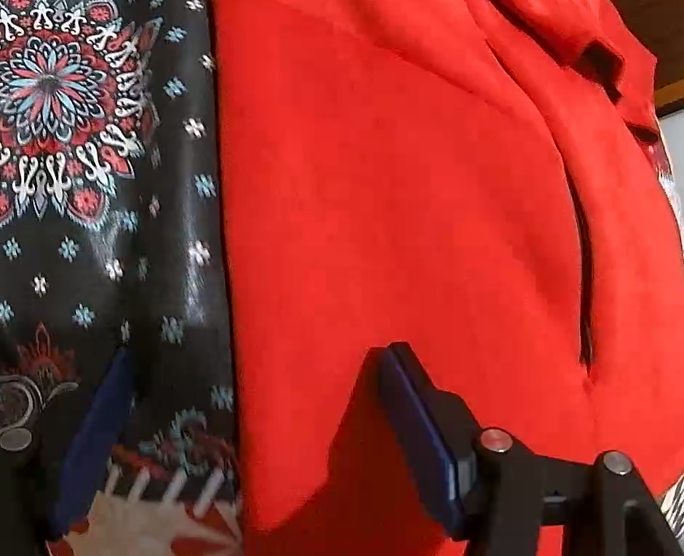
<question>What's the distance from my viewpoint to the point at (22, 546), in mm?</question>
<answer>about 43 millimetres</answer>
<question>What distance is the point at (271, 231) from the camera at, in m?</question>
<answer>about 0.123 metres</answer>
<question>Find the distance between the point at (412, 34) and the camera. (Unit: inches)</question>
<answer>about 6.3 inches</answer>
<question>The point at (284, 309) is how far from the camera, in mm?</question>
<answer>about 119 millimetres</answer>
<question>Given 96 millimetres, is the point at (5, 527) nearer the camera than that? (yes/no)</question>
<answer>yes</answer>
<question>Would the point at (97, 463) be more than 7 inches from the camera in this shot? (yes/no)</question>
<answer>no</answer>
